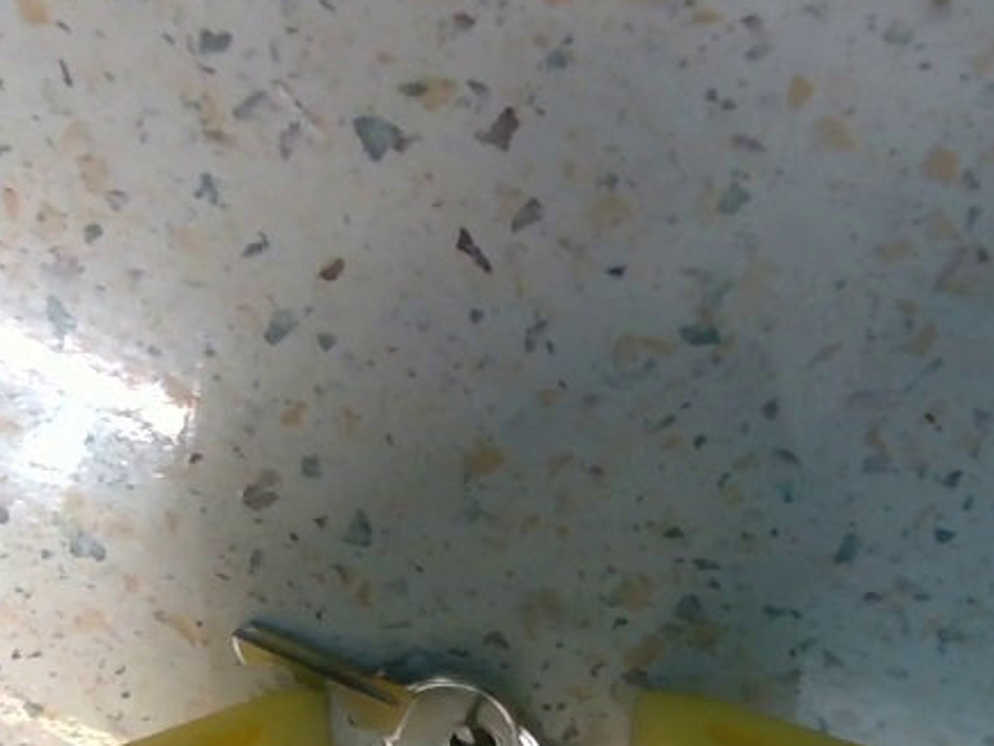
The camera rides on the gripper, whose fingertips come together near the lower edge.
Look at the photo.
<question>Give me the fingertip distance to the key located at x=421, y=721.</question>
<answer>roughly 0.7 centimeters</answer>
